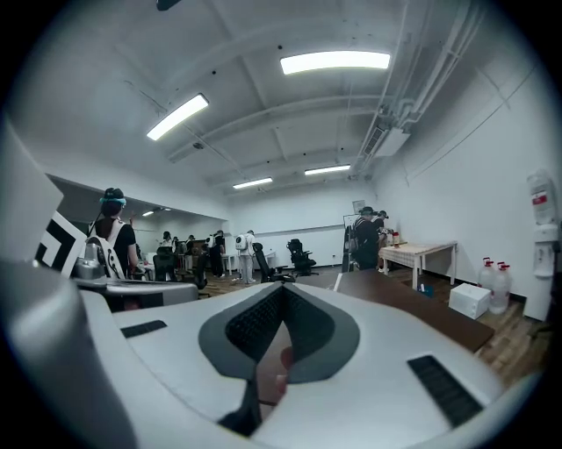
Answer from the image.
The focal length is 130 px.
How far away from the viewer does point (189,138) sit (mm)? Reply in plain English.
The distance between the lens and point (189,138) is 2545 mm.
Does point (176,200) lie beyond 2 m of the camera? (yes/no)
yes
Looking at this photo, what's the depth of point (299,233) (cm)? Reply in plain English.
The distance from the camera to point (299,233) is 512.0 cm.
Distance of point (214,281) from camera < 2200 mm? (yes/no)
no
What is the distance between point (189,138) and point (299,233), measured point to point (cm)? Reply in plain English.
The 3D distance between point (189,138) and point (299,233) comes to 464.6 cm.
